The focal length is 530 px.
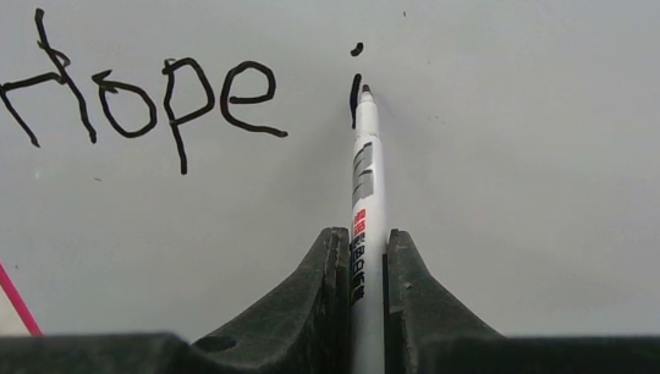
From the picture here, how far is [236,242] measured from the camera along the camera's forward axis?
0.260 meters

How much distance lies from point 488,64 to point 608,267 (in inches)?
5.13

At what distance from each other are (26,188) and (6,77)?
53 mm

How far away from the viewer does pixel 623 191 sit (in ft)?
0.749

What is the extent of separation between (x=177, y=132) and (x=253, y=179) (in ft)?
0.121

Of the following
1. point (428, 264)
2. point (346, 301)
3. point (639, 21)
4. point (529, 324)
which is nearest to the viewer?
point (346, 301)

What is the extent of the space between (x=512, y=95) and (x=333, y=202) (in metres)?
0.091

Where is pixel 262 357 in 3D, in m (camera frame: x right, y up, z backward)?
(-0.008, -0.021, -0.066)

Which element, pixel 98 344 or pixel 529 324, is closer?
pixel 98 344

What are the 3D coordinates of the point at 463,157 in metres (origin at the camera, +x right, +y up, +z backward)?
(0.058, 0.013, -0.224)

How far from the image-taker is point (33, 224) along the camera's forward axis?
0.261 m

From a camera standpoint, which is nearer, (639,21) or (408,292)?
(408,292)

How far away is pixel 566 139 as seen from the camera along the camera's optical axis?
21.6 cm

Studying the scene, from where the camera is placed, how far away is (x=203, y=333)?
0.296 meters

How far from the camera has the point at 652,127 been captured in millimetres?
210

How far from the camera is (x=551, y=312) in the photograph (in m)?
0.275

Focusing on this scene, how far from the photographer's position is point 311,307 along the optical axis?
0.298 ft

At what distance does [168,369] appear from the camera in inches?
1.38

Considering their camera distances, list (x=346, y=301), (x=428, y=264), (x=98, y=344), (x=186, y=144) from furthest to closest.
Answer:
(x=428, y=264)
(x=186, y=144)
(x=346, y=301)
(x=98, y=344)

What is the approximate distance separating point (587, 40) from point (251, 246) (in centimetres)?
17.4

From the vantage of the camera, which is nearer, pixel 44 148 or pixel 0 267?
pixel 44 148

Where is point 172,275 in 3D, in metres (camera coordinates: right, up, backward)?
(-0.077, -0.044, -0.274)

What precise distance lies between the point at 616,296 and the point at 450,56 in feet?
0.541
